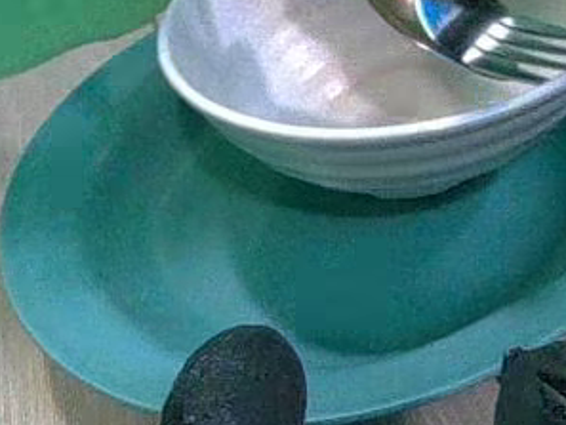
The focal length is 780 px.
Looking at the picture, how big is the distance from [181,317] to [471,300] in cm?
9.3

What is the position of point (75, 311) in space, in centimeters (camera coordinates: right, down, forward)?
(-6.5, 3.2, 24.7)

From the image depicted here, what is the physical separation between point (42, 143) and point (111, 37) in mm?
138

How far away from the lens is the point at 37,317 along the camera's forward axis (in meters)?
0.240

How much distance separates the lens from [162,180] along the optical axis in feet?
1.008

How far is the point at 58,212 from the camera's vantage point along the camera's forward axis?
0.286 m

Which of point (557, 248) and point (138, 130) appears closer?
point (557, 248)

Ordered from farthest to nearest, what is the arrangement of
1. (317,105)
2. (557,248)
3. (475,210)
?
(317,105) → (475,210) → (557,248)

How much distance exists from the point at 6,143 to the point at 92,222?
0.115 metres

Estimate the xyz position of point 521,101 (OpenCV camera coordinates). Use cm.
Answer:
(6.1, -2.8, 20.0)

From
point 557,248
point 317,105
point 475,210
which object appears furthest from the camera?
point 317,105

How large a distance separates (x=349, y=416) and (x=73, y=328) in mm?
98

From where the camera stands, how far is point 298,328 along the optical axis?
245 mm

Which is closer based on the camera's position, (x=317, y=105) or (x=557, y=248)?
(x=557, y=248)

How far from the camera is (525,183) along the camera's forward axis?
0.257m

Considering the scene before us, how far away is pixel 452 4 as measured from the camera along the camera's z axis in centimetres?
24.0

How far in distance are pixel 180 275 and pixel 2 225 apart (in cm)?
6.4

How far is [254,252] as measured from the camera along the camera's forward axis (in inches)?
10.77

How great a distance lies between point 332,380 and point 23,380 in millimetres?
117

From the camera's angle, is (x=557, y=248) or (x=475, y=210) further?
(x=475, y=210)

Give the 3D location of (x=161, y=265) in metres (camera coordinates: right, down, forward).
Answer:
(-0.043, 0.020, 0.275)

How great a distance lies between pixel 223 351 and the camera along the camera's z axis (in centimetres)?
9.0

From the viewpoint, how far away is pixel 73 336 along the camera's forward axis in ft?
0.773
